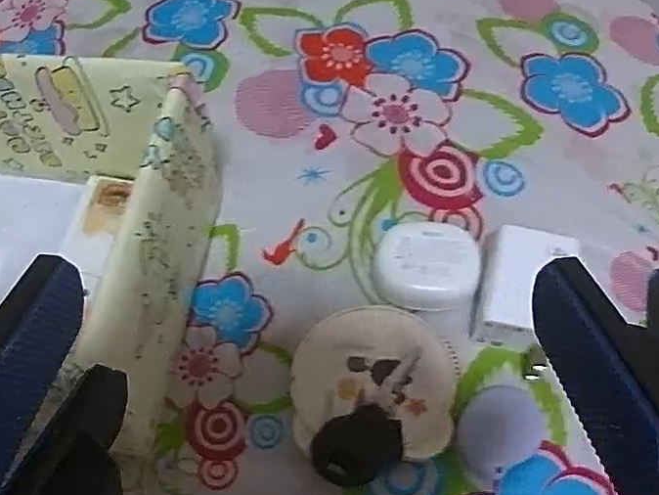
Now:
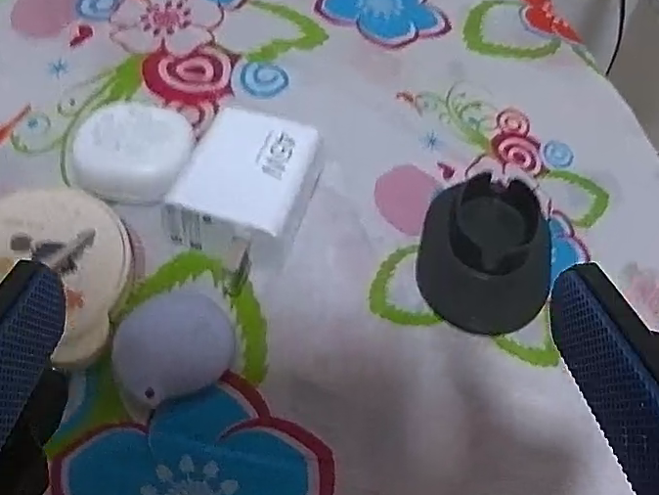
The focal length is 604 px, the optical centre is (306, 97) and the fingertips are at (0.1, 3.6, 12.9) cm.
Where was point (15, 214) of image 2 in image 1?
[339, 337]
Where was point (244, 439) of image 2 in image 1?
[559, 486]
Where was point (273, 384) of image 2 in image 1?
[571, 443]
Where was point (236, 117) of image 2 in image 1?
[514, 233]
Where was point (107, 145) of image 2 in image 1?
[414, 268]
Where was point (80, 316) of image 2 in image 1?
[427, 419]
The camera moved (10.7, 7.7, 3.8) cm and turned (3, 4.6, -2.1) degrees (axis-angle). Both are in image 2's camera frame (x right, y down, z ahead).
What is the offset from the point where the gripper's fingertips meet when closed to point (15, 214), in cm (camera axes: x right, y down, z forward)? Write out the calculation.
Match in image 1: (339, 337)
Lens distortion: too large to triangulate
Depth: about 21.7 cm
Right of the camera: about -11.6 cm
Down from the camera: about 4.6 cm
From the fingertips = (right, down, depth) - fingertips = (-11.6, 4.6, 21.7) - (0.1, 3.6, 12.9) = (-11.7, 1.0, 8.8) cm
Between the fingers? no
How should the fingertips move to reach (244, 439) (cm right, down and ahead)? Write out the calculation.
Match in image 1: (559, 486)
Lens distortion: too large to triangulate
Depth: about 16.6 cm
Right of the camera: about -1.9 cm
Down from the camera: about 10.6 cm
From the fingertips = (right, down, depth) - fingertips = (-1.9, 10.6, 16.6) - (0.1, 3.6, 12.9) = (-2.0, 7.0, 3.7) cm
Between the fingers? no
